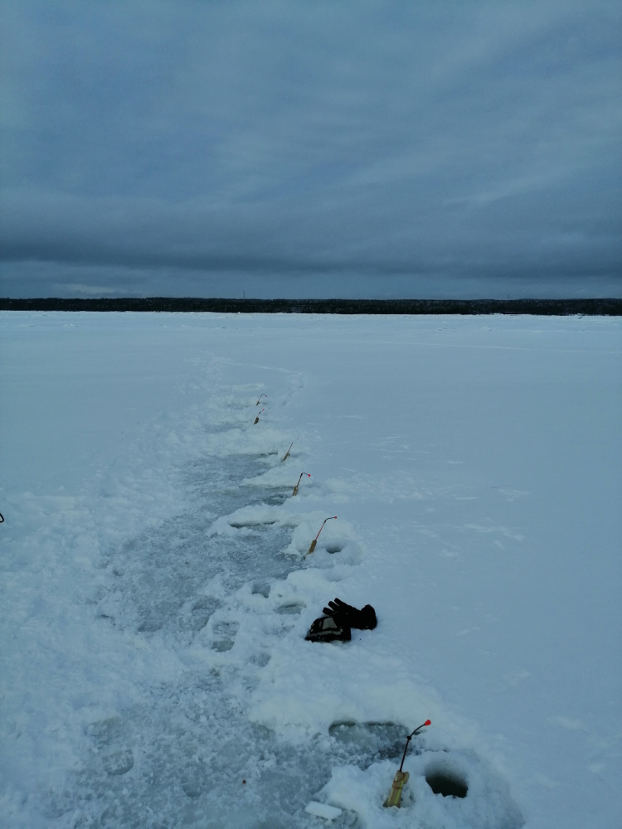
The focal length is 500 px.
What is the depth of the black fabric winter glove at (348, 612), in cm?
354.5
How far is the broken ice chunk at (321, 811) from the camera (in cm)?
241.0
